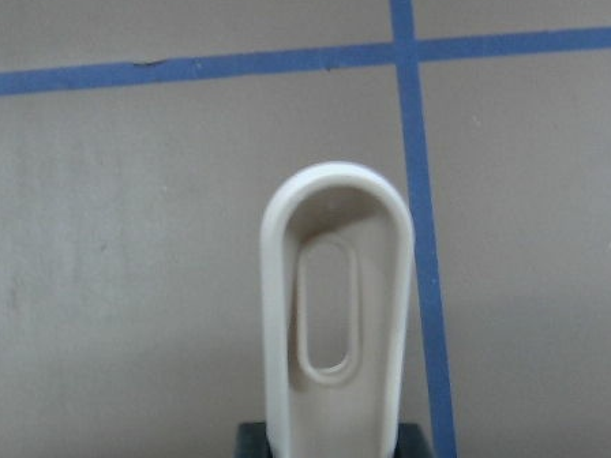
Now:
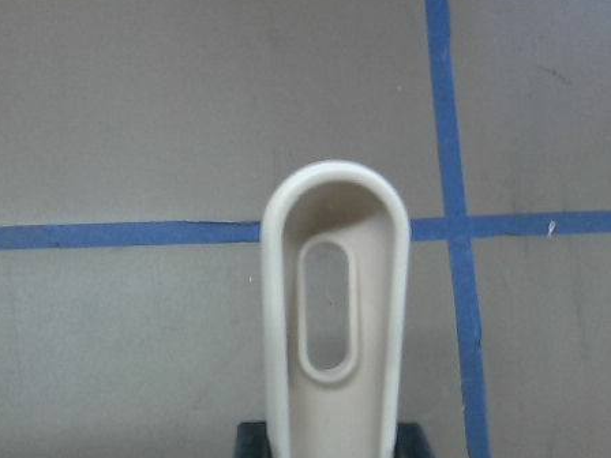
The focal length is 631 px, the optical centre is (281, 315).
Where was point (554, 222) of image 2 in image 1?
out of view
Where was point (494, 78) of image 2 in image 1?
out of view
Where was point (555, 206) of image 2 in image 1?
out of view
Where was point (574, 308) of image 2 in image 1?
out of view
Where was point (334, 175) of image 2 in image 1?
moved
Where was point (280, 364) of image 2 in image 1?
moved
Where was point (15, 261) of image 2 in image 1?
out of view
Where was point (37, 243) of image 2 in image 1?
out of view
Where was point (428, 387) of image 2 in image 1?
out of view
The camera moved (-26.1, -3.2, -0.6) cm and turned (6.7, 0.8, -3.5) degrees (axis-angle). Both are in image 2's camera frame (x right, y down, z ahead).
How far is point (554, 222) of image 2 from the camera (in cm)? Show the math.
Same point in image 1: out of view, so can't triangulate
Depth ≈ 28.0 cm
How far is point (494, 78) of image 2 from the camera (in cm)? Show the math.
Same point in image 1: out of view, so can't triangulate
Depth ≈ 29.2 cm
